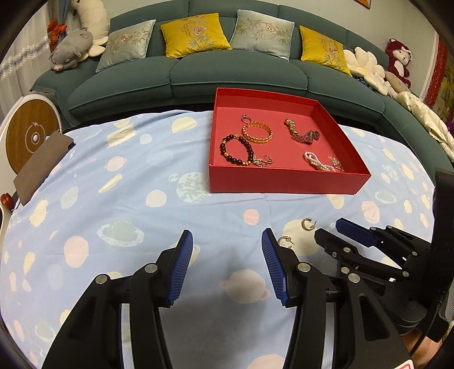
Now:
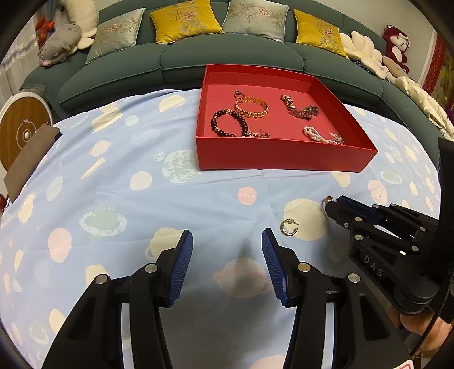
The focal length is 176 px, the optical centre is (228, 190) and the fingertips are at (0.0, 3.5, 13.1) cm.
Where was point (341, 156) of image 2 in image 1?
[337, 181]
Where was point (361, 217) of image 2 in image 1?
[350, 247]
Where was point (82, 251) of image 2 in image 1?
[99, 258]
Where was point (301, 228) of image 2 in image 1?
[296, 246]
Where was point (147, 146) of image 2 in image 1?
[162, 167]
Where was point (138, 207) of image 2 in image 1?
[154, 222]
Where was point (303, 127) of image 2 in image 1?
[304, 152]
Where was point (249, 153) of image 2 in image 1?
[254, 179]
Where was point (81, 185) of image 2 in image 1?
[98, 198]
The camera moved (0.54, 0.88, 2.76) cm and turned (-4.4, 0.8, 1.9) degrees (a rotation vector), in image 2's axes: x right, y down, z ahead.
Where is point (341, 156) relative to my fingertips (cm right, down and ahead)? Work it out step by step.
In image 1: (337, 181)
Lens distortion: too large to triangulate
Estimated depth ≈ 18.0 cm
Right of the camera ≈ 13.9 cm
Down from the camera ≈ -4.1 cm
From the fingertips = (right, down, depth) − fingertips = (13.9, -4.1, 18.0) − (0.0, 3.5, 13.1) = (13.9, -7.6, 4.9) cm
Would the fingertips close on that exact spot? no
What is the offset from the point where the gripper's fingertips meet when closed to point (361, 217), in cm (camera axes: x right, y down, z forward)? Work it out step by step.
In image 1: (350, 247)
Lens distortion: too large to triangulate
Estimated depth ≈ 12.9 cm
Right of the camera ≈ 12.5 cm
Down from the camera ≈ 2.5 cm
From the fingertips = (right, down, depth) − fingertips = (12.5, 2.5, 12.9) − (0.0, 3.5, 13.1) = (12.5, -1.0, -0.2) cm
Would the fingertips close on that exact spot? no
